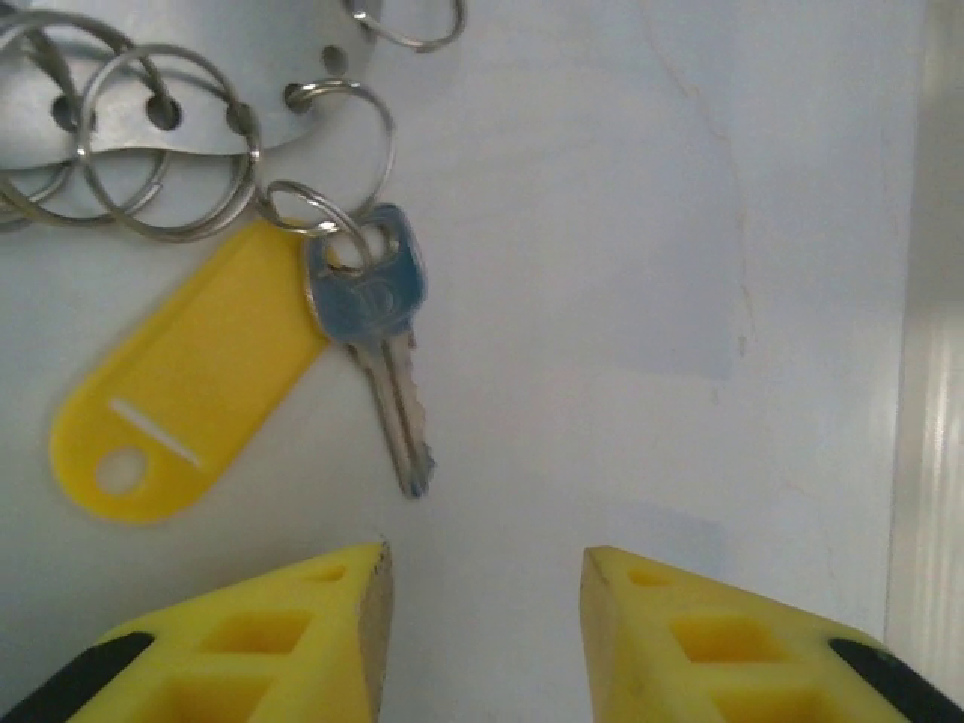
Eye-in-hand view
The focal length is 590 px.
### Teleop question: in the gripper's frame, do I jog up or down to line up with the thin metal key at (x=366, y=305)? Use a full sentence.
In the gripper's own frame, pointing straight at the thin metal key at (x=366, y=305) requires the gripper to move up.

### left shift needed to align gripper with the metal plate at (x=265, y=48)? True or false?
true

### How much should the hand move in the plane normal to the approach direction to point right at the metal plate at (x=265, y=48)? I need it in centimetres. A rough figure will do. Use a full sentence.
In the end effector's frame, pointing the fingers straight at the metal plate at (x=265, y=48) calls for a shift of 3 cm left and 7 cm up.

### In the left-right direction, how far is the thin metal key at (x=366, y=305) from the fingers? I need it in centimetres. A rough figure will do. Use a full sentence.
Relative to the jaws, the side-to-side position of the thin metal key at (x=366, y=305) is 2 cm left.

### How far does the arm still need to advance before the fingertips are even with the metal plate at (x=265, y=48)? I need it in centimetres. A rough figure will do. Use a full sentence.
The axial distance from the jaws to the metal plate at (x=265, y=48) is 3 cm.

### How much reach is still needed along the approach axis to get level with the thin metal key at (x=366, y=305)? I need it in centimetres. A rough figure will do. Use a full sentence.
The along-axis distance from the fingertips to the thin metal key at (x=366, y=305) works out to 2 cm.

